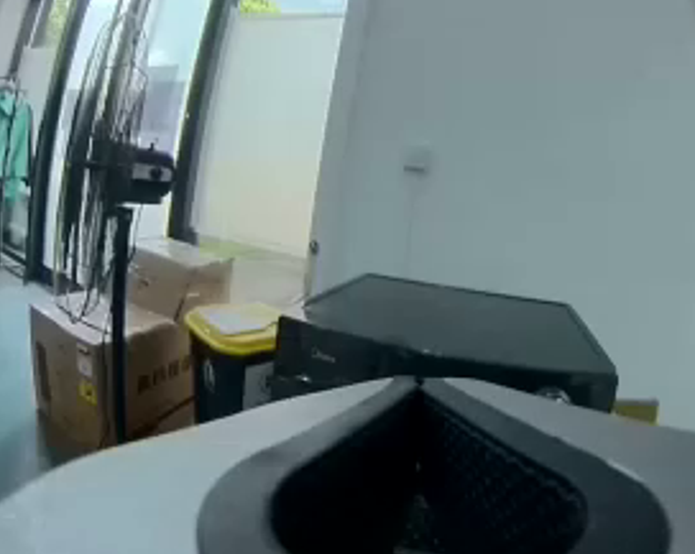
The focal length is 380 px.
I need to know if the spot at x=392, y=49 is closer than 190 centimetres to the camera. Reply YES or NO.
YES
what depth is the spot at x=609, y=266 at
112.8 centimetres
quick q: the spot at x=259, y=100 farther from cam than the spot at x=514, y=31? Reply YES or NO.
YES
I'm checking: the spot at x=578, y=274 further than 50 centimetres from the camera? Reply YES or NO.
YES
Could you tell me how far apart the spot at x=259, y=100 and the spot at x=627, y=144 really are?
169.9 centimetres
